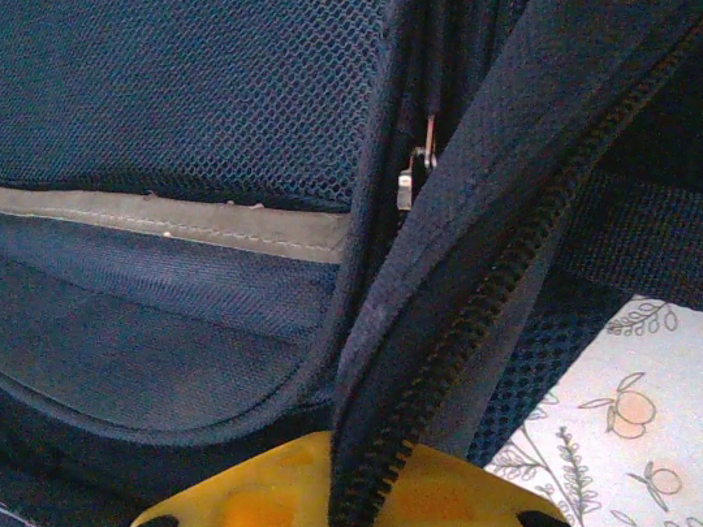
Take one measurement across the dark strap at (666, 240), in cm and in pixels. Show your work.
Physical span: about 2.5 cm
Opposite edges: (652, 297), (679, 191)
Span in the image = sqrt((679 - 652)^2 + (297 - 191)^2) = 109 px
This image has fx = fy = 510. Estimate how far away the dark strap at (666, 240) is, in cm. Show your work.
Depth = focal length * physical span / span in the image = 510 * 2.5 / 109 = 11.7 cm
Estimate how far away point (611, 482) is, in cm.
14.1
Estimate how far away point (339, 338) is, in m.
0.125
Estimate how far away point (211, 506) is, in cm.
6.5
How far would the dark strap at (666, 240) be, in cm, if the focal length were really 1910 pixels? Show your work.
Depth = focal length * physical span / span in the image = 1910 * 2.5 / 109 = 43.8 cm
